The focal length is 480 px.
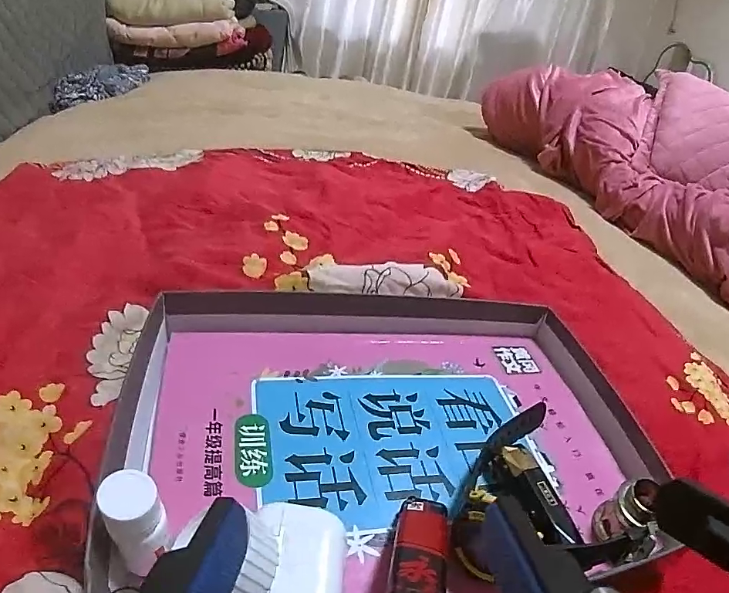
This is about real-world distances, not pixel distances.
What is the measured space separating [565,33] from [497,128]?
2.223m

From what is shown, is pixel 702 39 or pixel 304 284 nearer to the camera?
pixel 304 284

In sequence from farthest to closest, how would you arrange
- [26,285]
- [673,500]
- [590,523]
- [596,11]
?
[596,11] → [26,285] → [590,523] → [673,500]

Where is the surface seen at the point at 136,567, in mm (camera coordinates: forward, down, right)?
(155, 107, -96)

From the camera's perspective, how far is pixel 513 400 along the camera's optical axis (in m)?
0.307

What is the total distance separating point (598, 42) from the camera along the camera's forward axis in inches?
101.56

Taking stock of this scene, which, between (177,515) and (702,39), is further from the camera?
(702,39)

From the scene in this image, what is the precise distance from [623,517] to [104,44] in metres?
1.893

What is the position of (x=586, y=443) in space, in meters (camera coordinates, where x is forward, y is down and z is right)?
(0.280, 0.093, 0.149)

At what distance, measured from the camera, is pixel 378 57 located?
99.91 inches

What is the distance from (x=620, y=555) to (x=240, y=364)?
250 mm

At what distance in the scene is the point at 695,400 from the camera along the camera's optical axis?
349mm

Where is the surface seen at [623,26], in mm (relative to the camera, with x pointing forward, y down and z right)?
(2496, -1931, 1705)

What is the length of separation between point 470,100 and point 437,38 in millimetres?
452

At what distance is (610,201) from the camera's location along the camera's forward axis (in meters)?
0.786

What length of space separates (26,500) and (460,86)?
2976mm

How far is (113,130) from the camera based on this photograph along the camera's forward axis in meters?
0.754

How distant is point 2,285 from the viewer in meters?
0.321

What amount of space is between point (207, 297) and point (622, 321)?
40.5 centimetres

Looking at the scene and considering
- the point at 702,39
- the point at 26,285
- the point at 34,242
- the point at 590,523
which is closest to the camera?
the point at 590,523

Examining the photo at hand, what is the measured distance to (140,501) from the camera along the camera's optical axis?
0.495ft

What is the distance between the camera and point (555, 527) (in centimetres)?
19.4

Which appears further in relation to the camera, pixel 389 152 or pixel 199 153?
pixel 389 152
